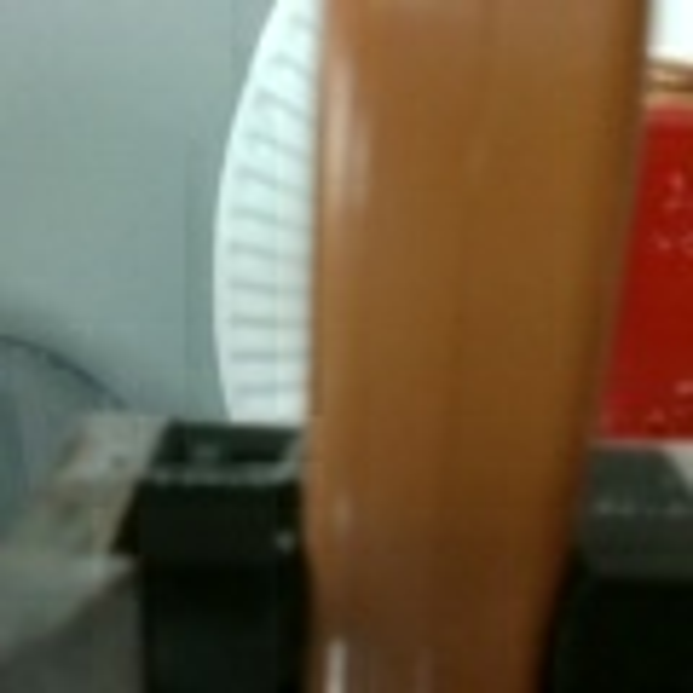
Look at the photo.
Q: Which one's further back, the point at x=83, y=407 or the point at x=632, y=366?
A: point at x=83, y=407
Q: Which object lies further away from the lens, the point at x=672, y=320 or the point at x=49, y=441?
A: point at x=49, y=441
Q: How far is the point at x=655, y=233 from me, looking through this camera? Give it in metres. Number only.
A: 0.139
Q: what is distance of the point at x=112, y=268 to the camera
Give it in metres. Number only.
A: 0.271
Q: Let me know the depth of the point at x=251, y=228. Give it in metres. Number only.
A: 0.209
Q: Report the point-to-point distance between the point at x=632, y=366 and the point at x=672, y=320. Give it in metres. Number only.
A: 0.010
